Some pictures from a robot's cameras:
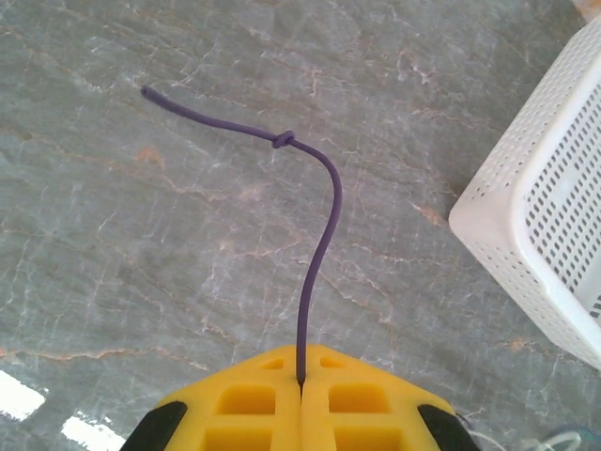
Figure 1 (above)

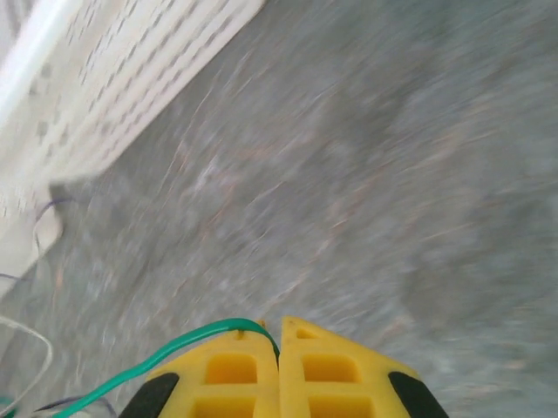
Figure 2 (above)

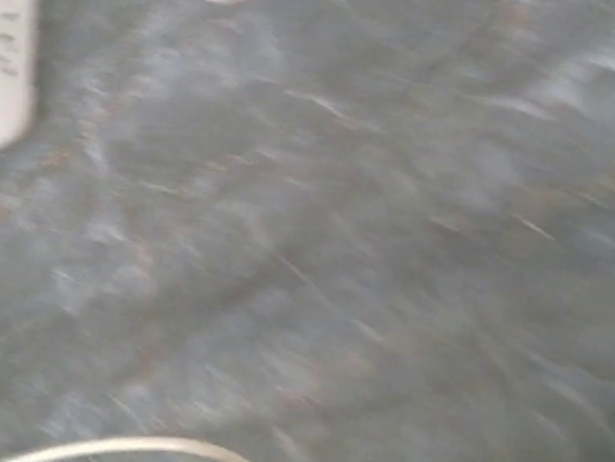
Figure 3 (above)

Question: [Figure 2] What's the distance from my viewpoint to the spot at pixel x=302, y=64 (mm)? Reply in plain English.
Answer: Relative to the camera, the spot at pixel x=302, y=64 sits at a depth of 180 mm.

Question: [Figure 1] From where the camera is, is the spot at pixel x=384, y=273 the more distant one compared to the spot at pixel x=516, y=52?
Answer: No

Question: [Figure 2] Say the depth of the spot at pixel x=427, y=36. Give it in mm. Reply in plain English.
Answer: The distance from the camera to the spot at pixel x=427, y=36 comes out to 147 mm.

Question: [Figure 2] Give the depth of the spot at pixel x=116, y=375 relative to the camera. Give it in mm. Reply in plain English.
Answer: The scene depth at the spot at pixel x=116, y=375 is 258 mm.

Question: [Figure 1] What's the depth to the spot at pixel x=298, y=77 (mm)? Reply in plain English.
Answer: Relative to the camera, the spot at pixel x=298, y=77 sits at a depth of 289 mm.

